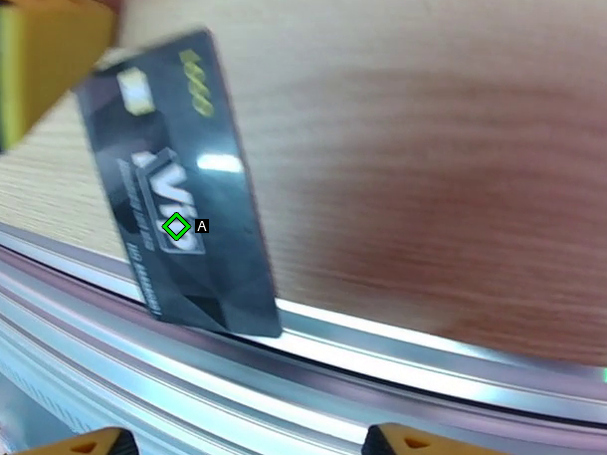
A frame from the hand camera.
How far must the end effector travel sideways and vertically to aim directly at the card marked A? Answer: Left 22 millimeters, then up 33 millimeters
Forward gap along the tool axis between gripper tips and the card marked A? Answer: Roughly 50 millimeters
